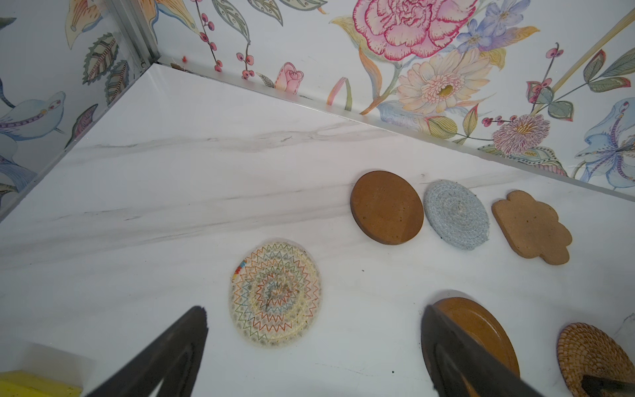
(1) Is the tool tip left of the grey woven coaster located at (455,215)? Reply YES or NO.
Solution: YES.
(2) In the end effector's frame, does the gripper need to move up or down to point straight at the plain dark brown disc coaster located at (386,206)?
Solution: Down.
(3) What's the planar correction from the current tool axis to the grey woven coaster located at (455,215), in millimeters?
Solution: Right 214 millimeters / down 92 millimeters.
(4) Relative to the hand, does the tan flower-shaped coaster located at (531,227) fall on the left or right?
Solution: Right.
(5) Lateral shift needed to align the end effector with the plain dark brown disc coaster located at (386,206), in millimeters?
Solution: Right 103 millimeters.
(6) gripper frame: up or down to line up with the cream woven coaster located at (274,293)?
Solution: Down.
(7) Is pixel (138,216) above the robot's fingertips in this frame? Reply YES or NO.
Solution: YES.
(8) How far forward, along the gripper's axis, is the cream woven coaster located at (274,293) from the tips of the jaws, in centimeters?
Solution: Roughly 11.4 centimeters.
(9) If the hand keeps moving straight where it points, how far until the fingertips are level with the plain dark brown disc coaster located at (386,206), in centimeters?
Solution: Roughly 21.3 centimeters.
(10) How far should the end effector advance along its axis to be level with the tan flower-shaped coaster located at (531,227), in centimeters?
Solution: Roughly 22.6 centimeters.
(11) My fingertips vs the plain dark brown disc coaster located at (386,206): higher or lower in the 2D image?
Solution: Lower.
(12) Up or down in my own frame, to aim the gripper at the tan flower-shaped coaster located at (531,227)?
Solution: Down.
